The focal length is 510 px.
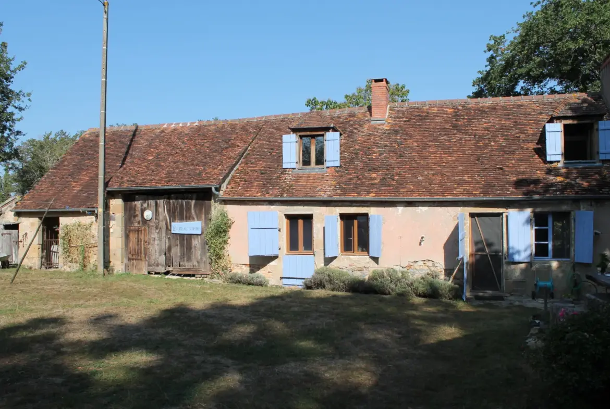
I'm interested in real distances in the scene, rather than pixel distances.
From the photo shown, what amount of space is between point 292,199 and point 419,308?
4.99 m

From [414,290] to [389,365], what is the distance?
243 inches

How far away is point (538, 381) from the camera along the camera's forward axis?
602 centimetres

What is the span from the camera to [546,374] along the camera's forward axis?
4.99m

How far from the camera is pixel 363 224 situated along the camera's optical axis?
14414 millimetres

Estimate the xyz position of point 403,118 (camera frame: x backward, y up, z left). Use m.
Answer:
(-16.52, 2.78, -3.18)

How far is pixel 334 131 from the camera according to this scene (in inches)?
612

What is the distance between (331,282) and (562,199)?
6174 millimetres

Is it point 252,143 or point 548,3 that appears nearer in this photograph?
point 252,143

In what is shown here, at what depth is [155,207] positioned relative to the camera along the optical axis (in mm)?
16500

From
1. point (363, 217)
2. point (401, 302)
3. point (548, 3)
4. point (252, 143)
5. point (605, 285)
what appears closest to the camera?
point (605, 285)

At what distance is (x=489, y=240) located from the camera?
13.3m

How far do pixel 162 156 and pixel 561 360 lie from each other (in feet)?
49.5

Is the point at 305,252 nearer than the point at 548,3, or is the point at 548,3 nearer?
the point at 305,252

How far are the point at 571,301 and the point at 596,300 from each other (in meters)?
5.08

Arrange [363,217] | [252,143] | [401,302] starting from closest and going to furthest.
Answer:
[401,302], [363,217], [252,143]

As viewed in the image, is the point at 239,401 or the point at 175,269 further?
the point at 175,269

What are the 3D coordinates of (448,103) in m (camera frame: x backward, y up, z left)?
(-16.59, 3.25, -4.62)

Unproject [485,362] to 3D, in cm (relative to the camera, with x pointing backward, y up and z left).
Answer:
(-708, -218, -248)

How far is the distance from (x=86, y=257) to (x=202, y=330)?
380 inches

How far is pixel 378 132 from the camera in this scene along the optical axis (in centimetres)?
1620

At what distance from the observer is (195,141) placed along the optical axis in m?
18.2

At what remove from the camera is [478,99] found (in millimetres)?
16438
